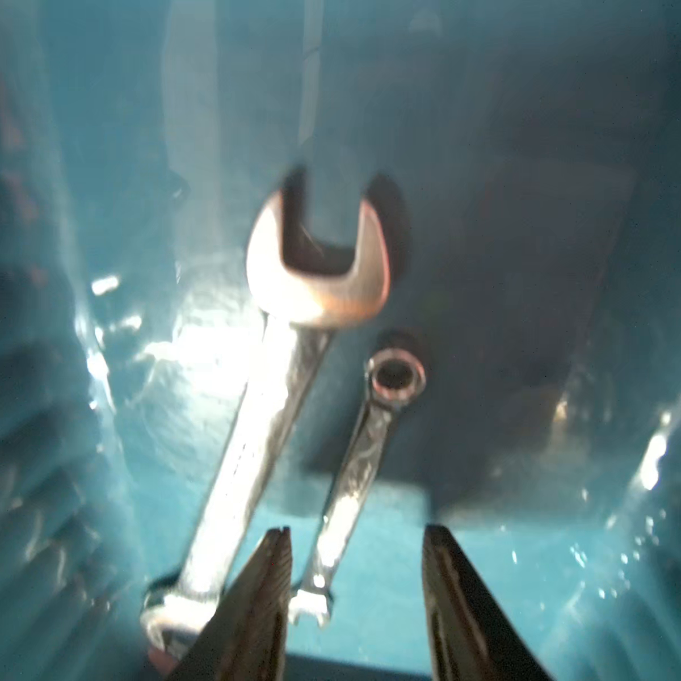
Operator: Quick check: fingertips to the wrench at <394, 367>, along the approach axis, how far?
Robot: 0.9 cm ahead.
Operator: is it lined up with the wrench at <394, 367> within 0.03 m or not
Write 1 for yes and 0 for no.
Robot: 0
